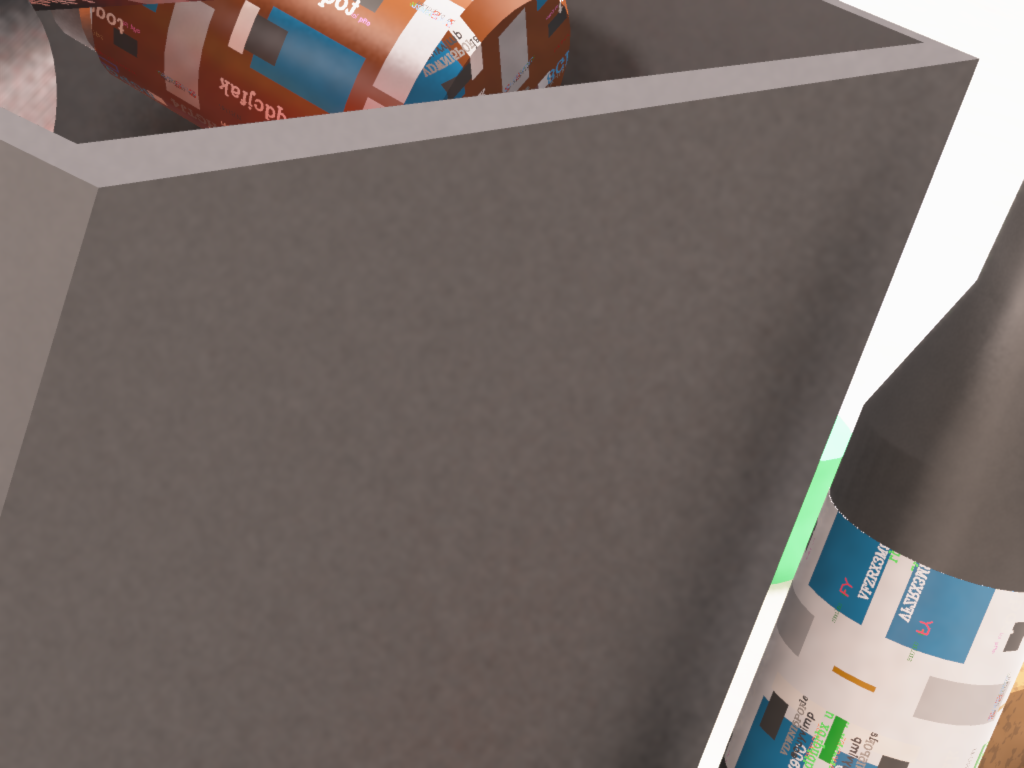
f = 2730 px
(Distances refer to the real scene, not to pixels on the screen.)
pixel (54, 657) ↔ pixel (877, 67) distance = 30.7cm
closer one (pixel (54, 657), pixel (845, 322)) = pixel (54, 657)
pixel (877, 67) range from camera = 62.8cm
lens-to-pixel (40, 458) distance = 35.6cm
